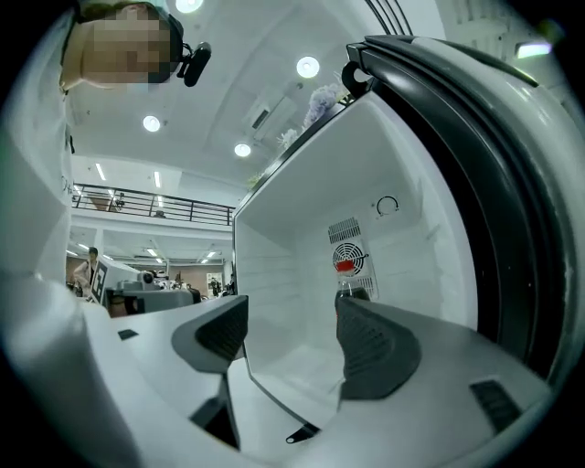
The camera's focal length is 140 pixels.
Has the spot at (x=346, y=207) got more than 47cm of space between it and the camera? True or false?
false

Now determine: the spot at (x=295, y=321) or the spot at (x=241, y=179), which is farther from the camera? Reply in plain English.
Between the spot at (x=295, y=321) and the spot at (x=241, y=179), the object deeper in the scene is the spot at (x=241, y=179).

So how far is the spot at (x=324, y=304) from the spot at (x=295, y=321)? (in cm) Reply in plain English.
Going straight from the spot at (x=324, y=304) to the spot at (x=295, y=321) covers 10.5cm.

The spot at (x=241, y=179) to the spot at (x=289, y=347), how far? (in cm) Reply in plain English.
distance from the spot at (x=241, y=179) to the spot at (x=289, y=347) is roughly 539.0cm

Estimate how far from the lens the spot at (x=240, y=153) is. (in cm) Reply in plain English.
In camera coordinates, the spot at (x=240, y=153) has a depth of 397.3cm.

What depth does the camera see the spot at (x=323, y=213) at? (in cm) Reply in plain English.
The spot at (x=323, y=213) sits 36.7cm from the camera.

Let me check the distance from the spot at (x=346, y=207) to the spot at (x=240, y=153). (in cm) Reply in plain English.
The Euclidean distance from the spot at (x=346, y=207) to the spot at (x=240, y=153) measures 473.7cm.

